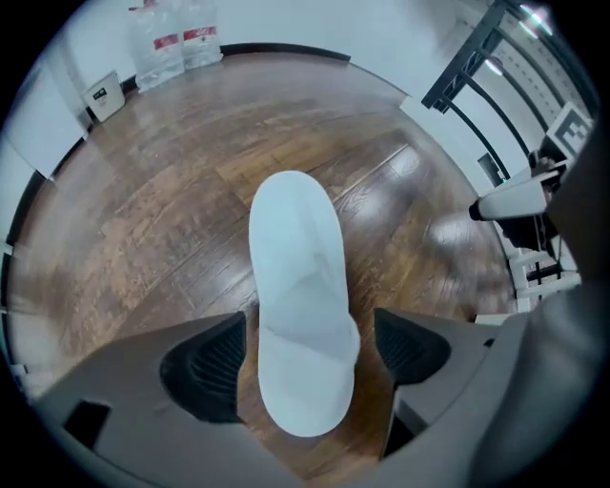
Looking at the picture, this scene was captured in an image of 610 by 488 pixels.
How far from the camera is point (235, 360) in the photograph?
63mm

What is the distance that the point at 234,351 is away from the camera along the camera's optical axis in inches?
2.50

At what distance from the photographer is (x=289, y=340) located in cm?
11.5

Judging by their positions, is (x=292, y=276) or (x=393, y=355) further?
(x=292, y=276)

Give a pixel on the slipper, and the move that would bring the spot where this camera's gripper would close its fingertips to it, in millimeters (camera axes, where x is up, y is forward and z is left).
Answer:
[297,286], offset (14, 17, 16)

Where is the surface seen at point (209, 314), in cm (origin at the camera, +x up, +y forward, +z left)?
(-8.4, 14.1, 11.5)

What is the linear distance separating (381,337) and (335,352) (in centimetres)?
6.5

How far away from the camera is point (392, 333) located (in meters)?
0.06

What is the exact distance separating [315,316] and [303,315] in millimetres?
11

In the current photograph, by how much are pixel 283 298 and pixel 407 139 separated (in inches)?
24.94

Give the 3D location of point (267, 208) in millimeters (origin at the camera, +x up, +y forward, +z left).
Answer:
(42, 169, 47)

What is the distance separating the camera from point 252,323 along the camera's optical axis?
0.13 metres

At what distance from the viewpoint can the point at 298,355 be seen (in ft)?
0.37

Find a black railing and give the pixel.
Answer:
(477, 67)

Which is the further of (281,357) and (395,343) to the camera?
(281,357)

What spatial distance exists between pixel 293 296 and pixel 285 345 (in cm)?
4.6

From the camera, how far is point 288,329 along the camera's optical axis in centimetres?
11.8

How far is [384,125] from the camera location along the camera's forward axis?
1.270ft
